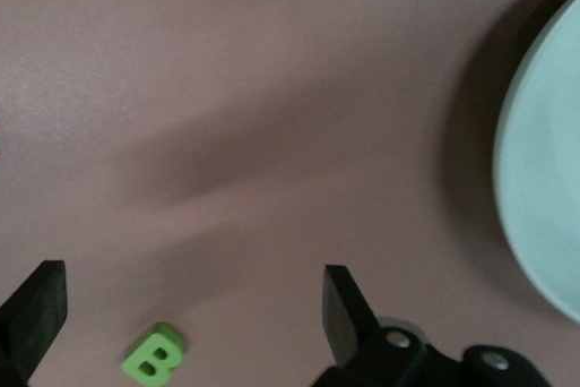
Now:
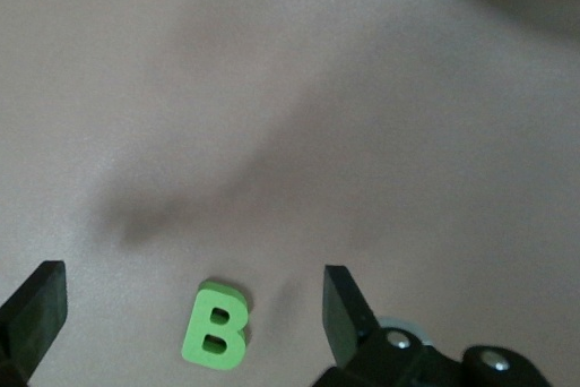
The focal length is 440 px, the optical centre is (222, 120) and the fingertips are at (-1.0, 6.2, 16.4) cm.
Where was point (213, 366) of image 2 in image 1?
[140, 381]
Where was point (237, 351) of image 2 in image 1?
[162, 378]
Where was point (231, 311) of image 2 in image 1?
[169, 354]
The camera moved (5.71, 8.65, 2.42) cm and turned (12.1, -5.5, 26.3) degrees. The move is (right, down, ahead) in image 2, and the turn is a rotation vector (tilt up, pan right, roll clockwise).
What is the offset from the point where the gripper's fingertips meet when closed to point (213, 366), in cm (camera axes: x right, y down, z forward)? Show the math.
Match in image 1: (140, 381)
Lens distortion: small
With the camera's turn undone = (140, 381) rotated by (-12.1, 5.5, -26.3) degrees = (340, 526)
Disparity in y = 526 - 366 = 160 px
Pixels from centre = 526 - 120 = 406 px
Depth = (focal length * move down - pixels from centre * move ahead) / disparity = (440 * 8.65 - 406 * 2.42) / 160 = (3806 - 982.52) / 160 = 2823.48 / 160 = 17.6 cm
Right of the camera = (x - centre x) * depth / focal length = (213 - 222) * 17.6 / 440 = -0.4 cm
Down from the camera = (y - centre y) * depth / focal length = (366 - 120) * 17.6 / 440 = 9.8 cm
Offset = (right, down, depth) - fingertips = (-0.4, 9.8, 17.6) - (-1.0, 6.2, 16.4) = (0.6, 3.6, 1.2) cm
Between the fingers? no
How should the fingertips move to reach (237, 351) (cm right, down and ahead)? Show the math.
Match in image 1: (162, 378)
Lens distortion: small
With the camera's turn undone = (162, 378) rotated by (-12.1, 5.5, -26.3) degrees = (362, 511)
Disparity in y = 511 - 351 = 160 px
Pixels from centre = 511 - 120 = 391 px
Depth = (focal length * move down - pixels from centre * move ahead) / disparity = (440 * 8.65 - 391 * 2.42) / 160 = (3806 - 946.22) / 160 = 2859.78 / 160 = 17.9 cm
Right of the camera = (x - centre x) * depth / focal length = (237 - 222) * 17.9 / 440 = 0.6 cm
Down from the camera = (y - centre y) * depth / focal length = (351 - 120) * 17.9 / 440 = 9.4 cm
Offset = (right, down, depth) - fingertips = (0.6, 9.4, 17.9) - (-1.0, 6.2, 16.4) = (1.6, 3.2, 1.5) cm
Between the fingers? no
